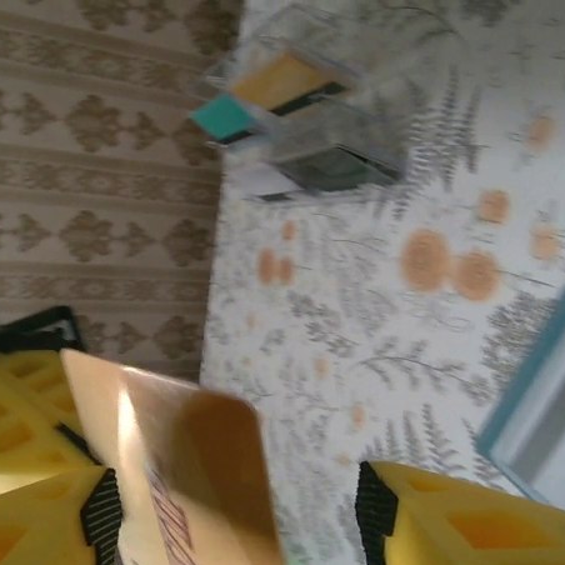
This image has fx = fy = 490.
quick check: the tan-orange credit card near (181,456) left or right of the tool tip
left
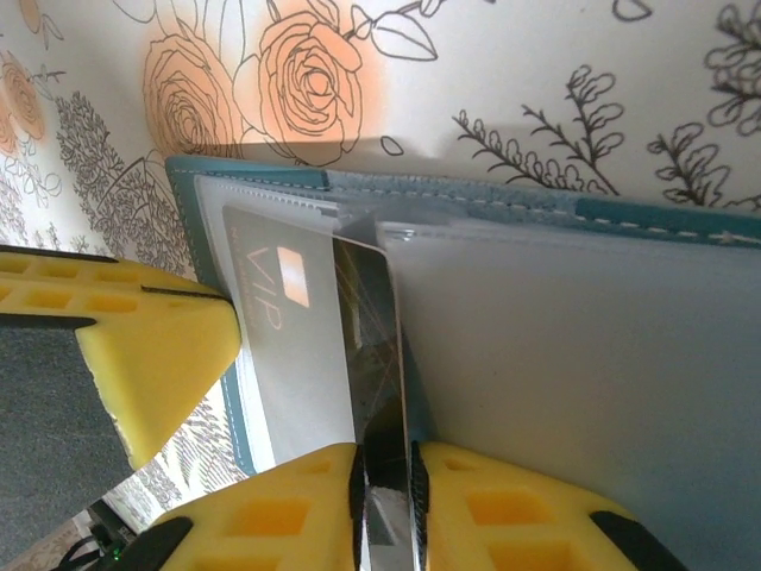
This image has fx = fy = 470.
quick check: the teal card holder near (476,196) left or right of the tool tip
right
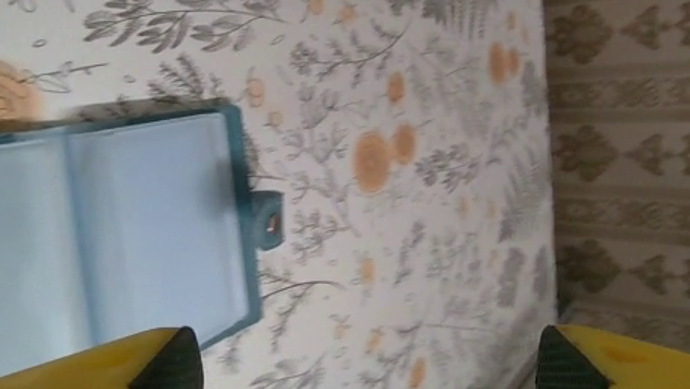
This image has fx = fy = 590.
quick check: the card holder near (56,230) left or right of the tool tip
left
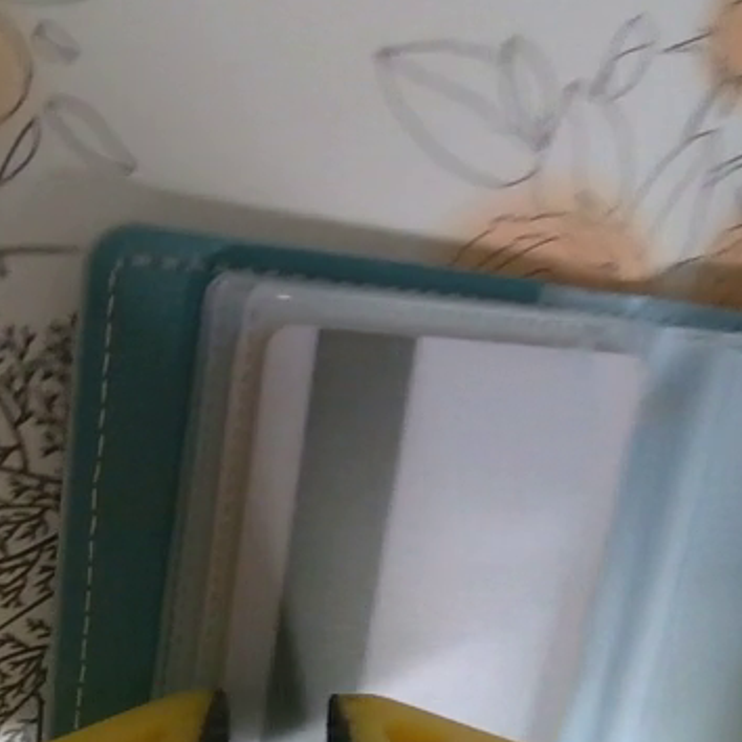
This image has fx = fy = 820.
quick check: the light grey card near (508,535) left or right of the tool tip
right
